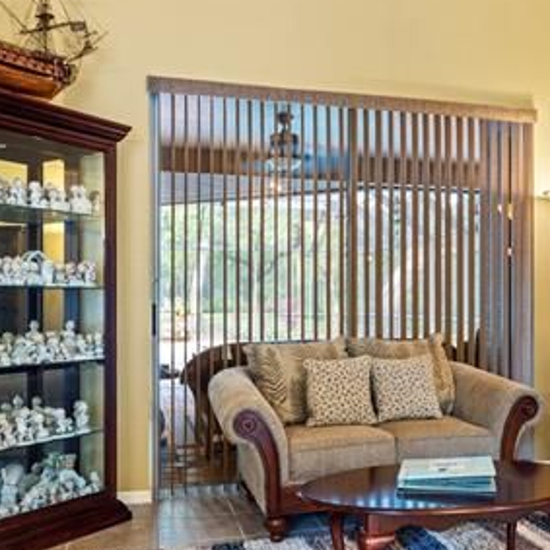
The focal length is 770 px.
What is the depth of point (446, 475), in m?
2.875
